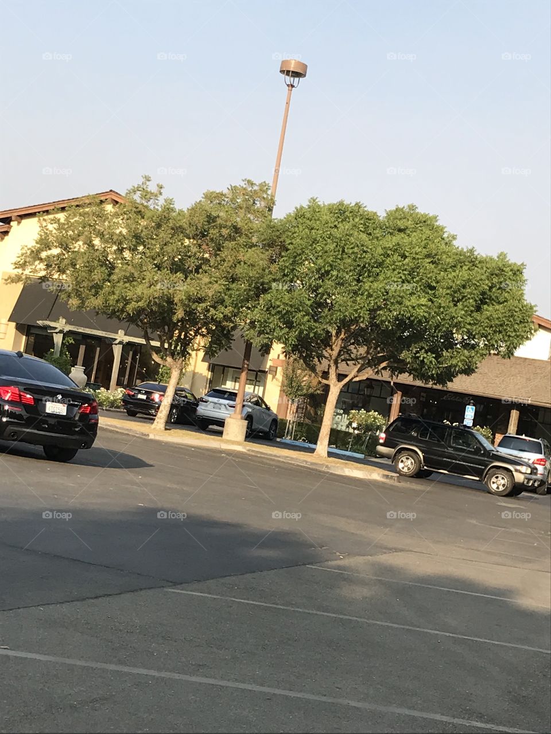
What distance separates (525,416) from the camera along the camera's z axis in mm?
45000

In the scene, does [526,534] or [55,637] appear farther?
[526,534]

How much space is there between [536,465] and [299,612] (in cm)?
2204

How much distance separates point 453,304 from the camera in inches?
1013

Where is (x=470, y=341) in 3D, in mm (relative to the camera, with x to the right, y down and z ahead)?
(5944, -777, 27312)

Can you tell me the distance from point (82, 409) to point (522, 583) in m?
7.06

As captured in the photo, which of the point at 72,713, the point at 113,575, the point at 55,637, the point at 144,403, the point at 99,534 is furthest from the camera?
the point at 144,403

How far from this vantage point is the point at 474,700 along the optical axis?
19.3 feet

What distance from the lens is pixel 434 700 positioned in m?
5.72

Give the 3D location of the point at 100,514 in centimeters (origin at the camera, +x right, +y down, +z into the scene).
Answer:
(-200, 169, 1030)

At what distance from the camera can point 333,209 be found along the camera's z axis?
86.3ft

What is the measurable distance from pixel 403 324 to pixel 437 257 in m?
2.12

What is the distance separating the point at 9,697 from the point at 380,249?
21032 millimetres

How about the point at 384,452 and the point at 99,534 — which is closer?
the point at 99,534

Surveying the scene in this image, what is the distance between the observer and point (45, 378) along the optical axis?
47.0ft

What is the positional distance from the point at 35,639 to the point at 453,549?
28.1 ft

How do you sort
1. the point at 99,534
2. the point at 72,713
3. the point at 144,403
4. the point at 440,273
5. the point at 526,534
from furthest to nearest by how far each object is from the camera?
the point at 144,403 → the point at 440,273 → the point at 526,534 → the point at 99,534 → the point at 72,713

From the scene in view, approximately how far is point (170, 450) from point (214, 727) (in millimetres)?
16850

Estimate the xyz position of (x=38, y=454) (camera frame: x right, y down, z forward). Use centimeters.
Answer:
(-400, 148, 1516)

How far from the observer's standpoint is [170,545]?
9250 millimetres

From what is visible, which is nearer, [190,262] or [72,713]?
[72,713]

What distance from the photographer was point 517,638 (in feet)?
26.1

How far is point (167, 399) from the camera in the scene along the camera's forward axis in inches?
1080
